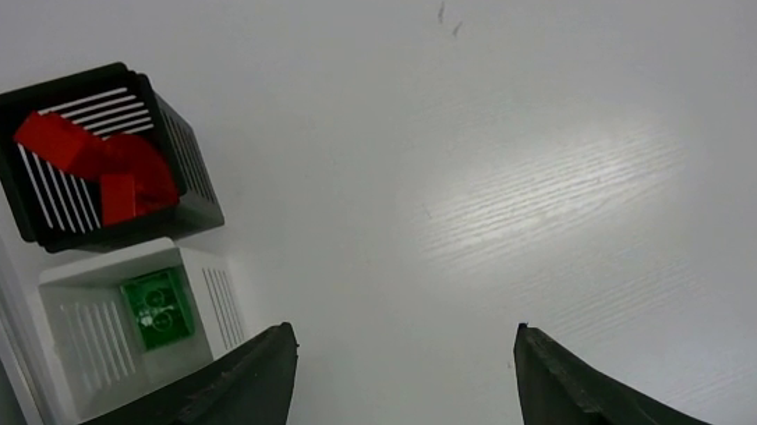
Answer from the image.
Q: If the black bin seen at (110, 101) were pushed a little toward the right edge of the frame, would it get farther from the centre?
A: no
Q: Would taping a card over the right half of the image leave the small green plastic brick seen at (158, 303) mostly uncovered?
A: yes
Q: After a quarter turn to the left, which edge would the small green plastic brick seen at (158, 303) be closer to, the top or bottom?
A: bottom
